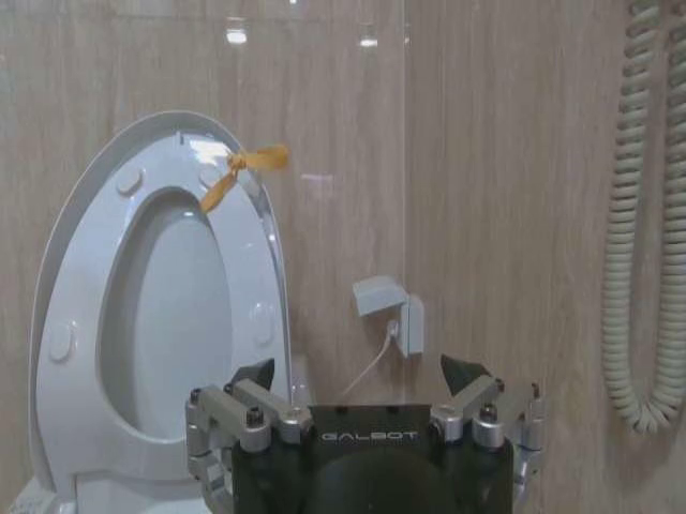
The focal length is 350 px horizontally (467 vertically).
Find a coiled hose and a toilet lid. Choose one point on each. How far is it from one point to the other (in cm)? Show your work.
Coiled hose: pixel (651, 414), depth ≈ 26.3 cm
Toilet lid: pixel (161, 295), depth ≈ 59.5 cm
Offset in the image plane ≈ 55.5 cm
Depth offset = 59.5 - 26.3 = 33.2 cm
Distance = sqrt(offset in the image plane^2 + depth offset^2) = sqrt(55.5^2 + 33.2^2) = 64.7 cm
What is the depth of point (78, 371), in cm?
51.2
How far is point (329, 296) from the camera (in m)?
0.89
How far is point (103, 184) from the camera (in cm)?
58.0
